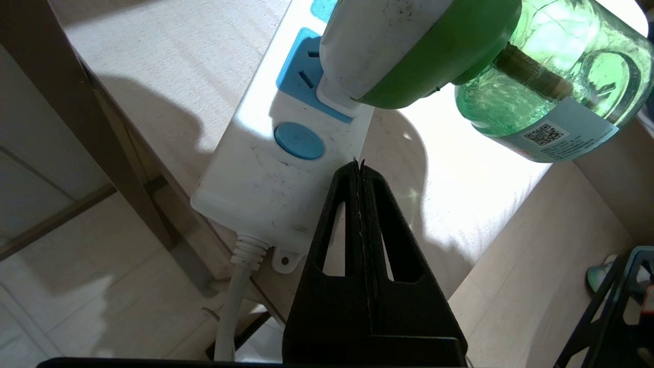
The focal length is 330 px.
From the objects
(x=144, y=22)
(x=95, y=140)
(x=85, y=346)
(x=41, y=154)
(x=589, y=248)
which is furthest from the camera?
(x=589, y=248)

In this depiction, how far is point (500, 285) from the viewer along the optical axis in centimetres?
115.2

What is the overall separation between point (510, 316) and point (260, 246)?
4.187 ft

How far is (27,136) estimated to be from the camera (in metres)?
0.46

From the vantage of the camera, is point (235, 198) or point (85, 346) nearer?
point (235, 198)

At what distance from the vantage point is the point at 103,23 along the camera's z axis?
0.474 feet

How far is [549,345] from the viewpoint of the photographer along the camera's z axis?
3.878 ft

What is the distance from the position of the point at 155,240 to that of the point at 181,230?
6.2 centimetres

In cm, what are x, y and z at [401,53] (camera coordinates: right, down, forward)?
(2.0, -3.8, 9.0)

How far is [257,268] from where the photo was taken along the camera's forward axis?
13.3cm

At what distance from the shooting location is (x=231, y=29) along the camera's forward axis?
0.563 feet

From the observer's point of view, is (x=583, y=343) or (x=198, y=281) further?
(x=198, y=281)

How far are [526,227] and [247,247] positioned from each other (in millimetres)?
1383

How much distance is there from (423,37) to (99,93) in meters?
0.15

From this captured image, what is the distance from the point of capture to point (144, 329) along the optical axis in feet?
2.48

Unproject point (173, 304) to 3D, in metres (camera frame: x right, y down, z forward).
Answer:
(-0.365, 0.267, 0.787)

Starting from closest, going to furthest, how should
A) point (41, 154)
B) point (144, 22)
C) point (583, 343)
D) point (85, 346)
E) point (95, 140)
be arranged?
point (144, 22) → point (95, 140) → point (583, 343) → point (41, 154) → point (85, 346)

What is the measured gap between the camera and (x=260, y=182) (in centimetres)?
12.3

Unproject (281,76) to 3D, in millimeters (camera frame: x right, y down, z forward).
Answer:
(-18, -47, 134)

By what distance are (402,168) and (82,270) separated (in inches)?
32.17

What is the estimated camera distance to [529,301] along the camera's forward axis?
46.75 inches

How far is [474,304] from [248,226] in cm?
115.4
